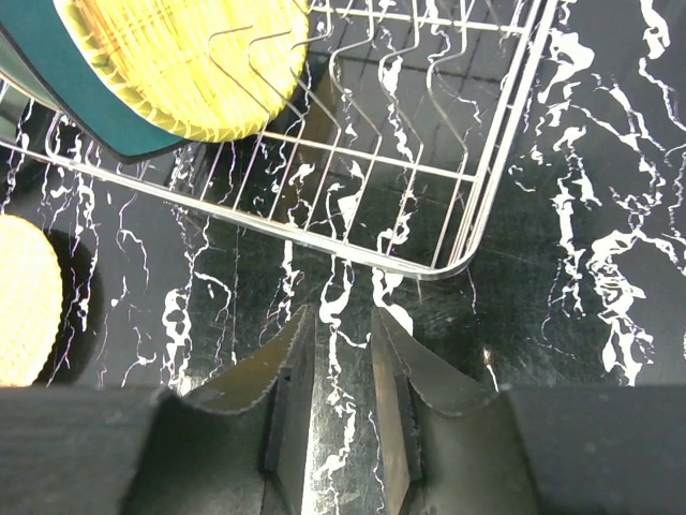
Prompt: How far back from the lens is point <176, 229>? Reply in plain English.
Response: The depth of point <176, 229> is 34.6 cm.

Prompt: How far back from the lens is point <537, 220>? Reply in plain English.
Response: The depth of point <537, 220> is 27.3 cm.

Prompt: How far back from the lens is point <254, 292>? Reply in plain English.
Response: The depth of point <254, 292> is 31.5 cm.

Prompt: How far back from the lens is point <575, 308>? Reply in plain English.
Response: The depth of point <575, 308> is 25.6 cm.

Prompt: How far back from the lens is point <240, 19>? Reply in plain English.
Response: The depth of point <240, 19> is 28.8 cm.

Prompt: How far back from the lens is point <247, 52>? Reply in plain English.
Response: The depth of point <247, 52> is 29.1 cm.

